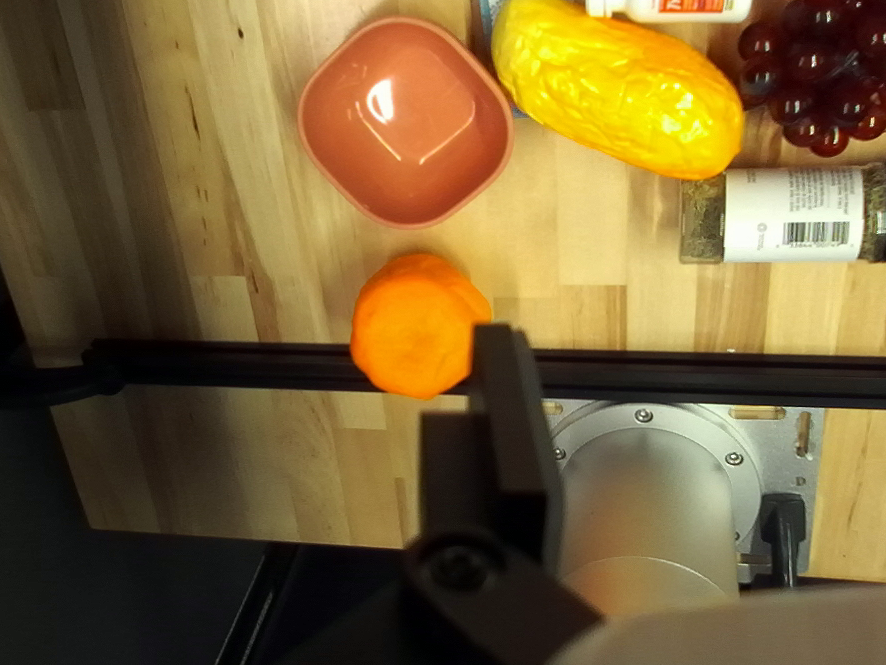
**Which way should the spice jar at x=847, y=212 slide to reach the farther side edge of the photo, right or left?
[a] right [b] left**
[b] left

**Is a small leftward camera yaw a good way to centre the spice jar?
[a] yes [b] no**
[b] no

